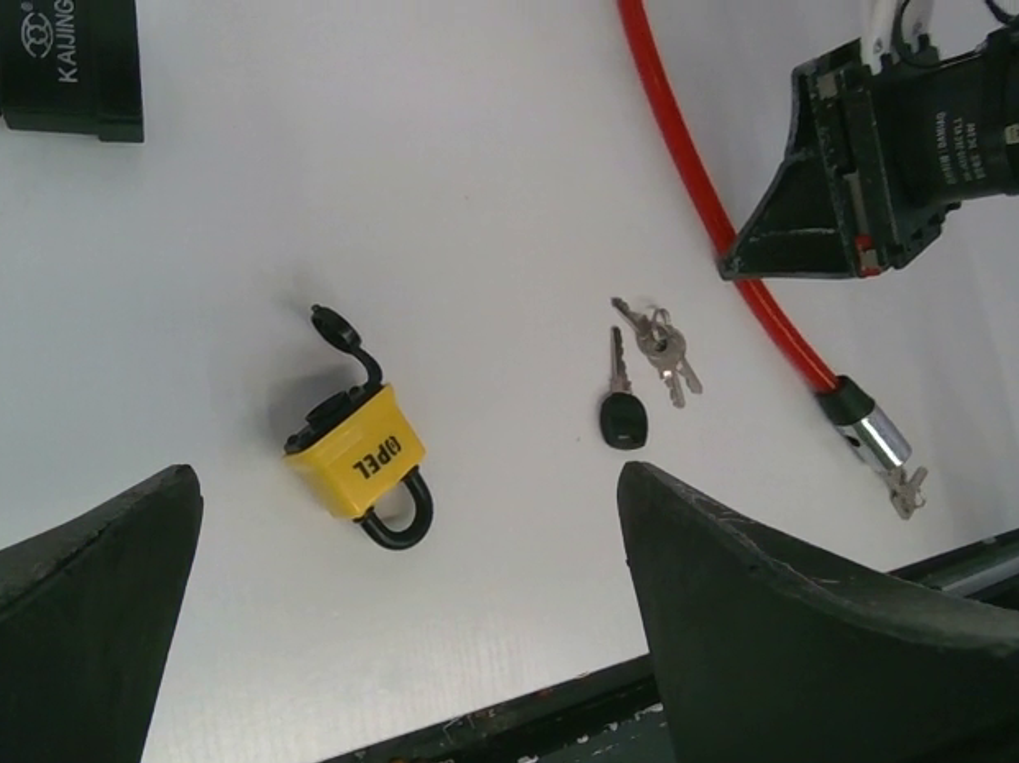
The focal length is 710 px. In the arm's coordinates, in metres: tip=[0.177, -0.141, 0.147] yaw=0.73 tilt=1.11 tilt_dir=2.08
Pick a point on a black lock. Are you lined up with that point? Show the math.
Black lock: pixel (64, 86)
Where the gripper would land if lowered straight down: (268, 500)
Error right in the picture ≈ -0.083 m
Error up in the picture ≈ 0.144 m
Picture right, in the arm's axes = (cos(yaw), sin(yaw)) = (cos(0.73), sin(0.73)) = (0.745, 0.667)
Picture up, in the arm's axes = (-sin(yaw), cos(yaw)) = (-0.667, 0.745)
Move = error right × picture right + error up × picture up = -0.083 × (0.745, 0.667) + 0.144 × (-0.667, 0.745) = (-0.158, 0.052) m
Target = tip + move = (0.177, -0.141) + (-0.158, 0.052) = (0.019, -0.089) m
Length of the move = √((-0.158)² + 0.052²) = 0.166 m
Lined up (within 0.02 m)? 0.166 ≥ 0.02, so no
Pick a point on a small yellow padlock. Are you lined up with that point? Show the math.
Small yellow padlock: pixel (355, 452)
Where the gripper would land if lowered straight down: (268, 500)
Error right in the picture ≈ 0.027 m
Error up in the picture ≈ 0.018 m
Picture right, in the arm's axes = (cos(yaw), sin(yaw)) = (cos(0.73), sin(0.73)) = (0.745, 0.667)
Picture up, in the arm's axes = (-sin(yaw), cos(yaw)) = (-0.667, 0.745)
Move = error right × picture right + error up × picture up = 0.027 × (0.745, 0.667) + 0.018 × (-0.667, 0.745) = (0.008, 0.031) m
Target = tip + move = (0.177, -0.141) + (0.008, 0.031) = (0.185, -0.110) m
Length of the move = √(0.008² + 0.031²) = 0.032 m
Lined up (within 0.02 m)? 0.032 ≥ 0.02, so no
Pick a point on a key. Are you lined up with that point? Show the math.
Key: pixel (621, 409)
Where the gripper would land if lowered straight down: (268, 500)
Error right in the picture ≈ 0.172 m
Error up in the picture ≈ 0.046 m
Picture right, in the arm's axes = (cos(yaw), sin(yaw)) = (cos(0.73), sin(0.73)) = (0.745, 0.667)
Picture up, in the arm's axes = (-sin(yaw), cos(yaw)) = (-0.667, 0.745)
Move = error right × picture right + error up × picture up = 0.172 × (0.745, 0.667) + 0.046 × (-0.667, 0.745) = (0.097, 0.149) m
Target = tip + move = (0.177, -0.141) + (0.097, 0.149) = (0.274, 0.008) m
Length of the move = √(0.097² + 0.149²) = 0.178 m
Lined up (within 0.02 m)? 0.178 ≥ 0.02, so no
